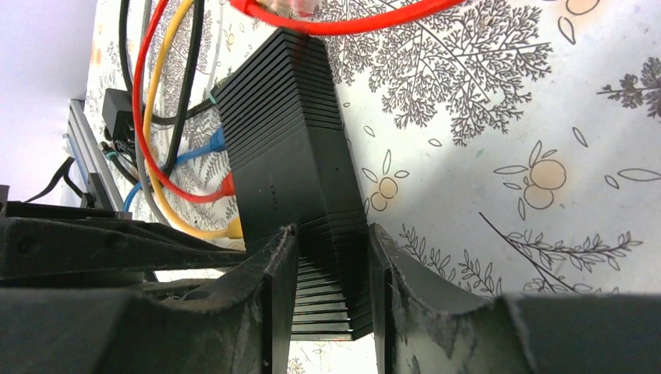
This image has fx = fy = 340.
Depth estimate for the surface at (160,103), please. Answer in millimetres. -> 317 millimetres
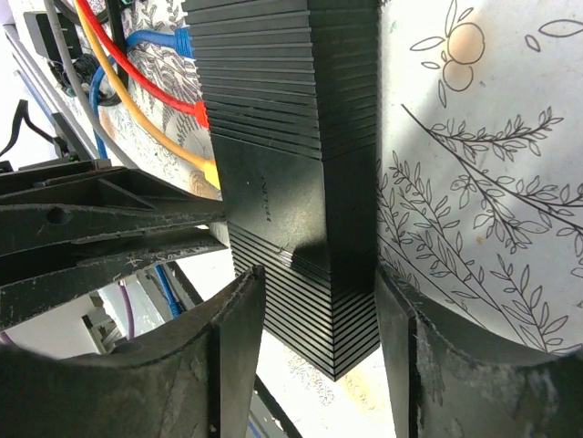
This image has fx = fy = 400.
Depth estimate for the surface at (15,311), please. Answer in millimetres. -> 187 millimetres
